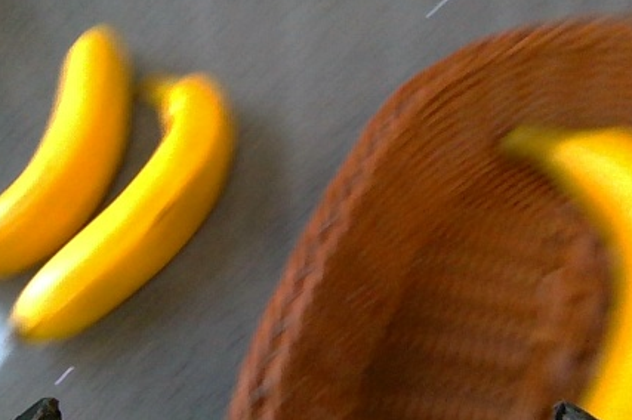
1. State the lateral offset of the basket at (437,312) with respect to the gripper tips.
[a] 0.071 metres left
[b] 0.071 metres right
b
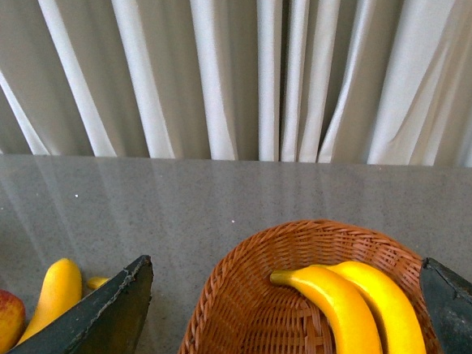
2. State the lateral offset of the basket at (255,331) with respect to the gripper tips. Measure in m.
0.013 metres left
